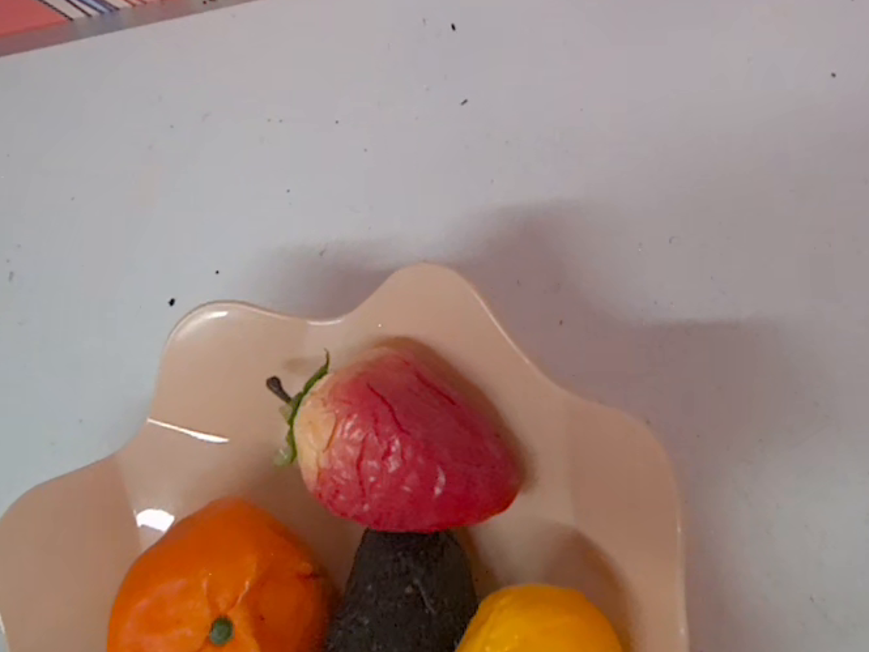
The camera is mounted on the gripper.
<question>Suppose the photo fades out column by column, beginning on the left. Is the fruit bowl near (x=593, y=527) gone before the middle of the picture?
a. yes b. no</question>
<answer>b</answer>
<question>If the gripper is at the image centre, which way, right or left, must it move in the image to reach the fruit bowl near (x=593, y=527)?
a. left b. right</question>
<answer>b</answer>
